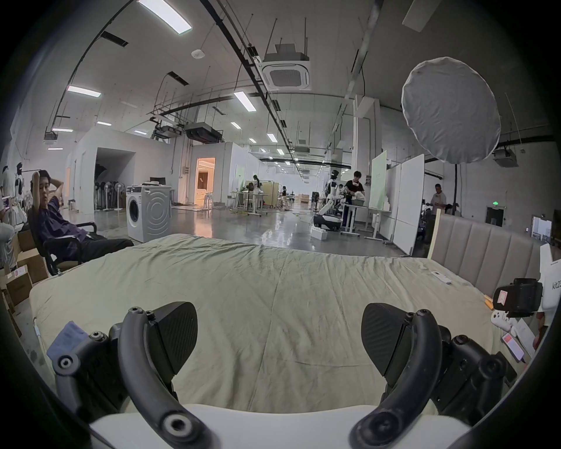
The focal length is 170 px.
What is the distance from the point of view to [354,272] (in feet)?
2.424

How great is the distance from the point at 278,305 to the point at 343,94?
6995 millimetres

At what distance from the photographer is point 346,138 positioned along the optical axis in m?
6.341

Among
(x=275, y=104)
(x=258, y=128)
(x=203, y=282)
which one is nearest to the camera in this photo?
(x=203, y=282)

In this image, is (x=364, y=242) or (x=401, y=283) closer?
(x=401, y=283)

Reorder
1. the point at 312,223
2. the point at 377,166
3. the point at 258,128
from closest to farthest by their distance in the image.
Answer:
the point at 377,166 → the point at 312,223 → the point at 258,128

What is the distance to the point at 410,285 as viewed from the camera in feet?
1.904

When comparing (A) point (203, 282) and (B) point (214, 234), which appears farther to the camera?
(B) point (214, 234)

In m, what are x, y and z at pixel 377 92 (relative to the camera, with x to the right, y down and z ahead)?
(3.520, -4.799, 4.059)

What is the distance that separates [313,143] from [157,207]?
747.5 cm

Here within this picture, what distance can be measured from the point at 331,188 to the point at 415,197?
82.10 inches

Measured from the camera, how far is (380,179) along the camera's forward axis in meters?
3.535

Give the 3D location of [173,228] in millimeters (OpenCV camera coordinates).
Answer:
(-2352, 68, 3162)

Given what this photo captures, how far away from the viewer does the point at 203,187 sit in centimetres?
717.7

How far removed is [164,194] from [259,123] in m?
6.308

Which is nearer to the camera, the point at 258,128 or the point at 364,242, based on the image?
the point at 364,242

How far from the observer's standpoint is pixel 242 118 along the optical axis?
21.464ft

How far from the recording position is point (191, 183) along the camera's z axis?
686.6 centimetres

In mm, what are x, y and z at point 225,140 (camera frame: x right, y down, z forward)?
(-2670, -4123, 7108)

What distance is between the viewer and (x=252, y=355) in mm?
282

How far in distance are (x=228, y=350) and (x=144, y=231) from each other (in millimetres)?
2421

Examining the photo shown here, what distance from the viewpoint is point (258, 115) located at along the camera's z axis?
6.245m

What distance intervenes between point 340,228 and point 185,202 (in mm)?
6654
